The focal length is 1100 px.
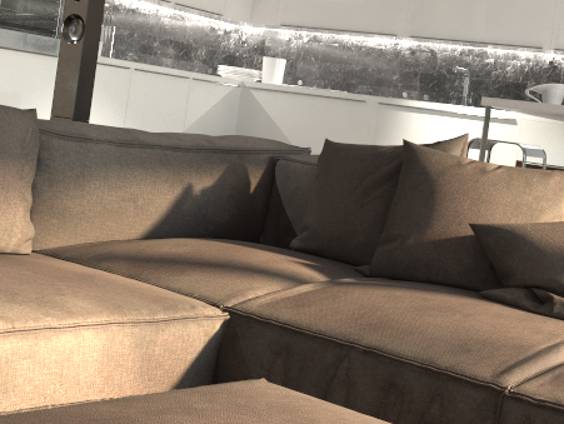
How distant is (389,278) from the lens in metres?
2.63

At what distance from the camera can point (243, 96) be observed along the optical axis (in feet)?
27.4

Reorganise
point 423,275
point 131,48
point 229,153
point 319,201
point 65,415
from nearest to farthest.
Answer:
point 65,415 → point 423,275 → point 319,201 → point 229,153 → point 131,48

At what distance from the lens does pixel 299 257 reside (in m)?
2.75

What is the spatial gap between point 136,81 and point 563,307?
18.1 feet

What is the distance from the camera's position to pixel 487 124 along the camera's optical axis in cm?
537

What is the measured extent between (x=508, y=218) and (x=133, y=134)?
1.08 meters

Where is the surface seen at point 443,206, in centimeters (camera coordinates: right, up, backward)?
(39, 1, -262)

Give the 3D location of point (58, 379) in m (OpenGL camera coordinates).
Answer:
(-0.38, -0.28, -1.98)

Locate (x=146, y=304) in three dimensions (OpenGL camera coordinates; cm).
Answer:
(-25, -17, -217)

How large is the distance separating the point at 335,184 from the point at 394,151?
18 centimetres

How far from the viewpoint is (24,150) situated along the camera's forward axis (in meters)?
2.55

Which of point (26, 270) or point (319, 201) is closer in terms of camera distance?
point (26, 270)

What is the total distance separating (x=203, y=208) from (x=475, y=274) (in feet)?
2.92

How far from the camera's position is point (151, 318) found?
7.00 feet

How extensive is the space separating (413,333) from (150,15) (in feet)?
21.5

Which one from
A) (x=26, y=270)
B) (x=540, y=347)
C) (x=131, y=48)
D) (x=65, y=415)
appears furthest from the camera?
(x=131, y=48)

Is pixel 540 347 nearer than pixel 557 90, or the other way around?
pixel 540 347

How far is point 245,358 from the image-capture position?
7.26 feet

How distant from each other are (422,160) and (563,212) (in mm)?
380

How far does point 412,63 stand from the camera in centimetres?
832

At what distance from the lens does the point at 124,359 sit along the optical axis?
2077 millimetres

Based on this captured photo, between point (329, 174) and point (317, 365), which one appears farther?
point (329, 174)
